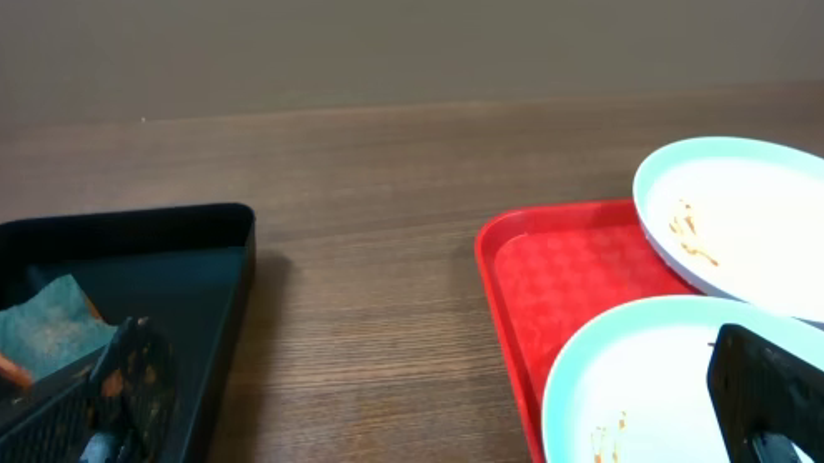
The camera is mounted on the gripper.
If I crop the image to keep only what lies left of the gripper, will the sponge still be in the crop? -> Yes
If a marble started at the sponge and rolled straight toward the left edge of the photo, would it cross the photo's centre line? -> No
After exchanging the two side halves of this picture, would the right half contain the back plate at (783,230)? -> No
